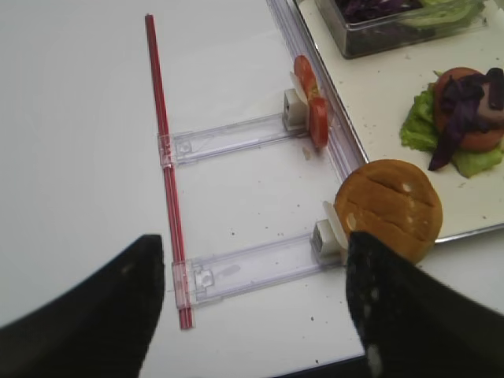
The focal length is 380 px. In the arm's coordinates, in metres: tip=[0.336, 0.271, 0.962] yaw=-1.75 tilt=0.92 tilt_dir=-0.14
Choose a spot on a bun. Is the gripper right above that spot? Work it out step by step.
Bun: at (388, 208)
Spot straight below the gripper: (265, 345)
Error right in the image ≈ 0.096 m
Error up in the image ≈ 0.088 m
Image right, in the arm's axes = (cos(yaw), sin(yaw)) = (cos(-1.75), sin(-1.75)) = (-0.178, -0.984)
Image up, in the arm's axes = (-sin(yaw), cos(yaw)) = (0.984, -0.178)
Move = error right × image right + error up × image up = 0.096 × (-0.178, -0.984) + 0.088 × (0.984, -0.178) = (0.070, -0.110) m
Goal = tip + move = (0.336, 0.271) + (0.070, -0.110) = (0.406, 0.161) m
Length of the move = √(0.070² + (-0.110)²) = 0.130 m
Lined up (within 0.02 m)? 0.130 ≥ 0.02, so no
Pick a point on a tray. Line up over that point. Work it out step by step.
Tray: at (472, 228)
Spot straight below the gripper: (265, 345)
Error right in the image ≈ 0.178 m
Error up in the image ≈ 0.088 m
Image right, in the arm's axes = (cos(yaw), sin(yaw)) = (cos(-1.75), sin(-1.75)) = (-0.178, -0.984)
Image up, in the arm's axes = (-sin(yaw), cos(yaw)) = (0.984, -0.178)
Move = error right × image right + error up × image up = 0.178 × (-0.178, -0.984) + 0.088 × (0.984, -0.178) = (0.055, -0.191) m
Goal = tip + move = (0.336, 0.271) + (0.055, -0.191) = (0.391, 0.080) m
Length of the move = √(0.055² + (-0.191)²) = 0.199 m
Already lined up (within 0.02 m)? 0.199 ≥ 0.02, so no
